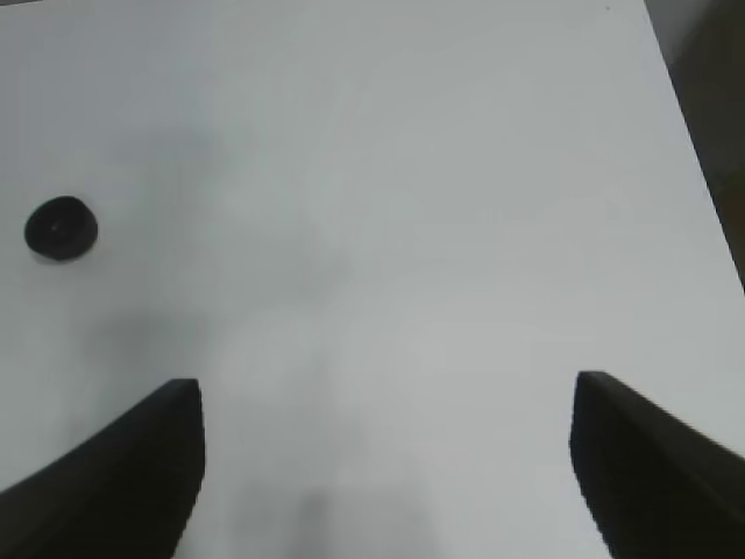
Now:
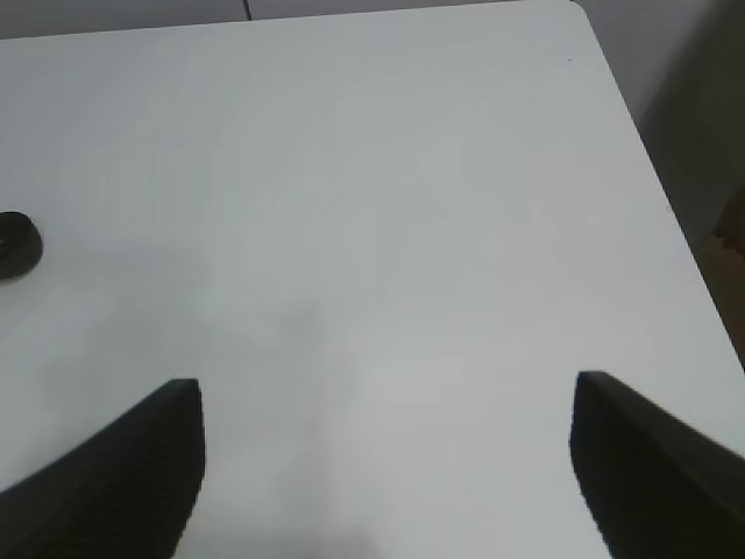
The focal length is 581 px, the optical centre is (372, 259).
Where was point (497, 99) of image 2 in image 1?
[523, 60]
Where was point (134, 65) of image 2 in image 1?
[161, 32]
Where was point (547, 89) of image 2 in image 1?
[575, 46]
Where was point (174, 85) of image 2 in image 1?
[201, 53]
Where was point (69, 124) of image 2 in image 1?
[105, 98]
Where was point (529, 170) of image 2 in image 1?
[552, 139]
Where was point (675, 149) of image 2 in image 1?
[709, 82]
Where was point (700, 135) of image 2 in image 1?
[735, 68]
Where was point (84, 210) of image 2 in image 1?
[128, 189]
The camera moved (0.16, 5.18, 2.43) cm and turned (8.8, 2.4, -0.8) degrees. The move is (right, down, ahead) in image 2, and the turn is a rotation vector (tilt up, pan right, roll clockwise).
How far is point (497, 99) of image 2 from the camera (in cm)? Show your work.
Same point in image 1: (523, 60)
Lens distortion: small
With the camera's turn undone = (523, 60) rotated by (-8.8, -2.4, 0.8) degrees = (494, 159)
Disparity in y = 159 - 99 = 60 px
Pixels from centre = 159 - 259 = -100 px
Depth = (focal length * move down - pixels from centre * move ahead) / disparity = (581 * 5.18 - (-100) * 2.43) / 60 = (3009.58 - (-243)) / 60 = 3252.58 / 60 = 54.2 cm
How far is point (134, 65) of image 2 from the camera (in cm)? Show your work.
Same point in image 1: (161, 32)
Lens distortion: small
With the camera's turn undone = (161, 32) rotated by (-8.8, -2.4, 0.8) degrees = (146, 124)
Disparity in y = 124 - 65 = 59 px
Pixels from centre = 124 - 259 = -135 px
Depth = (focal length * move down - pixels from centre * move ahead) / disparity = (581 * 5.18 - (-135) * 2.43) / 59 = (3009.58 - (-328.05)) / 59 = 3337.63 / 59 = 56.6 cm
